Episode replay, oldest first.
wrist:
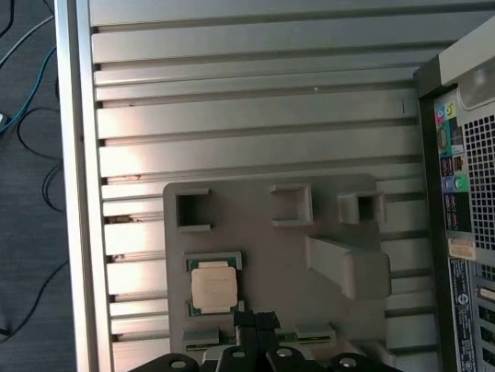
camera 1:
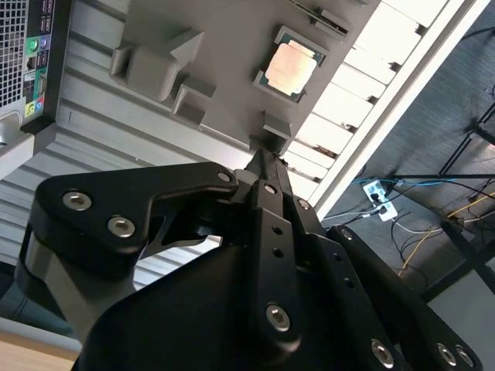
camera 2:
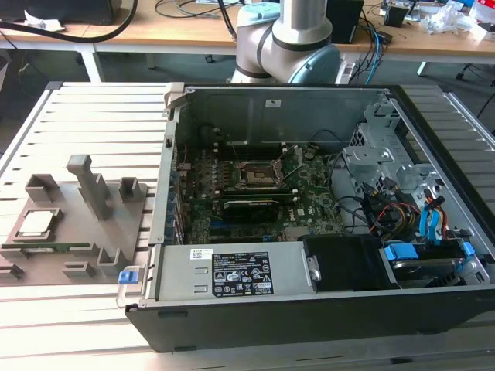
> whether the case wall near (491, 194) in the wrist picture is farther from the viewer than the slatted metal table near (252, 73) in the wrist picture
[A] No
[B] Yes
[A]
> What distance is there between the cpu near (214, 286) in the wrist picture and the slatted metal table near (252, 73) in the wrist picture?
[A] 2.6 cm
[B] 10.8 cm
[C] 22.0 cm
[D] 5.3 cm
[C]
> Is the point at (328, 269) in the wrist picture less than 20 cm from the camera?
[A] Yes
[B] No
[B]
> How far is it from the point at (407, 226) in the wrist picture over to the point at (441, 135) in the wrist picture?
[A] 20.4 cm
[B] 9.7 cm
[B]
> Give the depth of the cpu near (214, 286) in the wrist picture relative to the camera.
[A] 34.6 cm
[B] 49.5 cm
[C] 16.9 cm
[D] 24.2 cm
[A]
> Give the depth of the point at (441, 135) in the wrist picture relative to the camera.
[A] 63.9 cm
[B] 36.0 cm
[B]
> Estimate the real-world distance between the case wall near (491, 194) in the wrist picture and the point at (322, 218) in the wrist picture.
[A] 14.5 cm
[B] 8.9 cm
[A]
